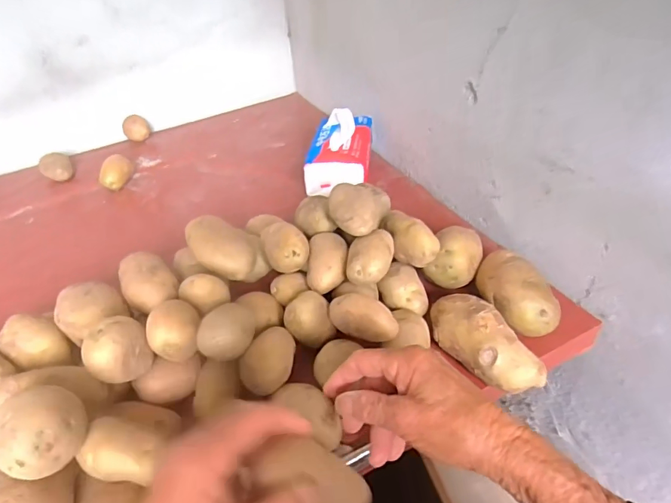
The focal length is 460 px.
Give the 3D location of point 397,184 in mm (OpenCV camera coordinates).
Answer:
(92, -101, 687)

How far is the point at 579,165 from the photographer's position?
454mm

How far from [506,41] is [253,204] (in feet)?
1.25

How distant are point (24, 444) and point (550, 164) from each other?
0.51 meters

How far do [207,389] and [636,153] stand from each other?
16.94 inches

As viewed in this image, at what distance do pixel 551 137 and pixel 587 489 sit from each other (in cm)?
33.5

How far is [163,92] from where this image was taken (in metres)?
0.88

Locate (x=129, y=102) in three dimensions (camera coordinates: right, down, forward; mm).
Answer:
(-396, -286, 858)

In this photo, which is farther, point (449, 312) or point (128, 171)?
point (128, 171)

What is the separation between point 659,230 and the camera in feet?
1.34

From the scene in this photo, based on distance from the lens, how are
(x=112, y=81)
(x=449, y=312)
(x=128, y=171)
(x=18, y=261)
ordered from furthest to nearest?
(x=112, y=81) → (x=128, y=171) → (x=18, y=261) → (x=449, y=312)

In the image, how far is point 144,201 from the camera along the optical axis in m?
0.72

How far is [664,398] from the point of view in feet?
1.52

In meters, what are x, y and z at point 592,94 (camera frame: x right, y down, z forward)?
(0.229, -0.140, 0.416)

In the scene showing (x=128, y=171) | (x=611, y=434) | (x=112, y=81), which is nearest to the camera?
(x=611, y=434)

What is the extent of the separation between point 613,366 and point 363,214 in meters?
0.32

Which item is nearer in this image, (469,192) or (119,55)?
(469,192)

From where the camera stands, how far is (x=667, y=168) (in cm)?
38.4

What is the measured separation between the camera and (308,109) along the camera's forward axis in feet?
3.05

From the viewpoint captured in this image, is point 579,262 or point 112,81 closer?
point 579,262

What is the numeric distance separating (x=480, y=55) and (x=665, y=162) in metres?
0.22

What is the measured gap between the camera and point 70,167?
0.78 metres

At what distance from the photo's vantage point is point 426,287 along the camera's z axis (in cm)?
51.7
